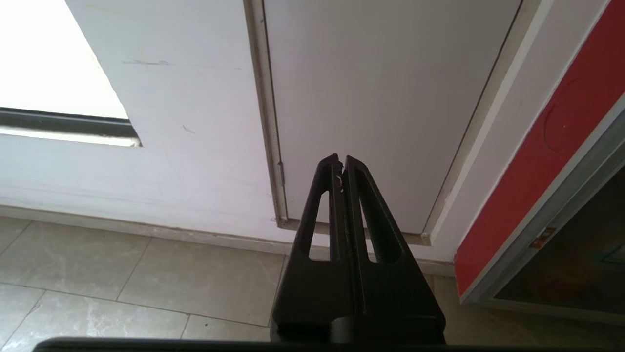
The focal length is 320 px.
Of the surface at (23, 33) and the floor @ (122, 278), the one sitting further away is the floor @ (122, 278).
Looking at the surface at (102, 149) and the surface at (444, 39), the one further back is the surface at (102, 149).
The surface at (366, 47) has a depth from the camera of 27 in.
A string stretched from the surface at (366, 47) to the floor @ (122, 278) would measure 47 in.
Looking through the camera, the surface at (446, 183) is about 36 in away.
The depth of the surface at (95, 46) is 29 in.
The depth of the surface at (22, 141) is 41 in.
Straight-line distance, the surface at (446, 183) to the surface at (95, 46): 38 in.
